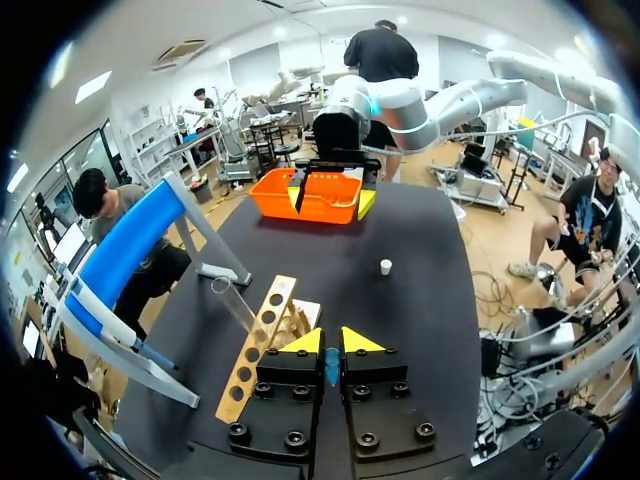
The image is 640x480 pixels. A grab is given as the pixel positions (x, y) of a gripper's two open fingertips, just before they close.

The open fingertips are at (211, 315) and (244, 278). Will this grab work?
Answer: Yes

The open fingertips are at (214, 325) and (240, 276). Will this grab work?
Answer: Yes

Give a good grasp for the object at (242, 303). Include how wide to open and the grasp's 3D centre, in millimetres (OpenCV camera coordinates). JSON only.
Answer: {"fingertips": [[219, 313], [248, 288]], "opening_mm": 41, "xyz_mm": [-98, 51, 195]}

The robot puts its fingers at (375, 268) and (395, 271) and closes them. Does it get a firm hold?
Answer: Yes

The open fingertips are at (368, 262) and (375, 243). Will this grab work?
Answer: No

